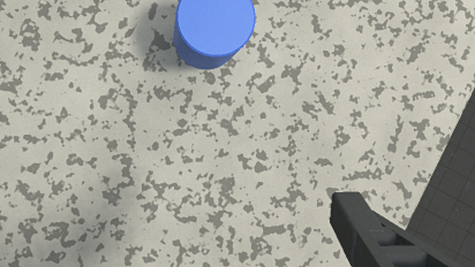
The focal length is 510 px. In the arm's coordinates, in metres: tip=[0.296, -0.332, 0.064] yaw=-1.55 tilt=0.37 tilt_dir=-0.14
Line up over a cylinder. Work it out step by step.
Cylinder: at (212, 23)
Going straight down, the gripper lands at: (160, 164)
Error right in the image ≈ 0.026 m
Error up in the image ≈ 0.071 m
Image right, in the arm's axes = (cos(yaw), sin(yaw)) = (cos(-1.55), sin(-1.55)) = (0.021, -1.000)
Image up, in the arm's axes = (-sin(yaw), cos(yaw)) = (1.000, 0.021)
Move = error right · image right + error up · image up = 0.026 · (0.021, -1.000) + 0.071 · (1.000, 0.021) = (0.072, -0.025) m
Goal = tip + move = (0.296, -0.332) + (0.072, -0.025) = (0.368, -0.357) m
Distance to move = √(0.072² + (-0.025)²) = 0.076 m
Lined up already (within 0.02 m)? 0.076 ≥ 0.02, so no
